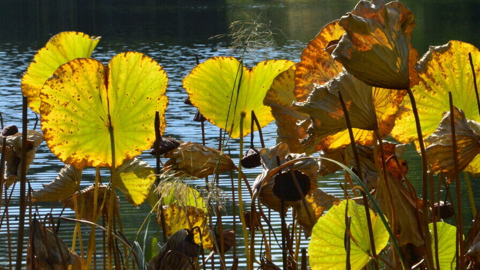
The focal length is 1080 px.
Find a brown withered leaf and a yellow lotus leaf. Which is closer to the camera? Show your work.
Brown withered leaf: at (357, 107), depth ~ 298.9 cm
Yellow lotus leaf: at (102, 109), depth ~ 337.3 cm
Depths: 298.9 < 337.3
Closer: brown withered leaf
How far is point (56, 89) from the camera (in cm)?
331.7
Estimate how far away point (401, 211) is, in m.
3.06
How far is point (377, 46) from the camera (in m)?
2.83
